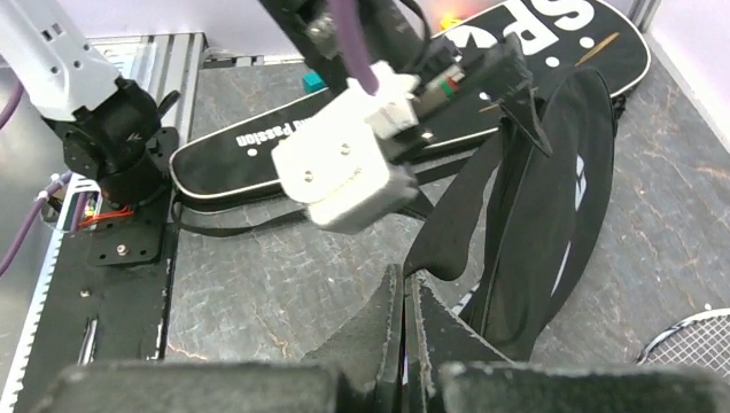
Point [704, 67] to point [417, 303], how far? Use centimeters. 79.6
At what distance from the camera does point [5, 16] appear? Use centimeters. 40.3
Is the separation between point [704, 67] and the camera under 30 cm? Reply YES or NO. NO
Of the two, point [417, 303] and point [167, 152], which is closest to the camera? point [417, 303]
What's farther from the viewpoint: point [494, 79] or point [557, 392]? point [494, 79]
How far is point [327, 17] from where the picture was taken? Use centimeters. 24.6
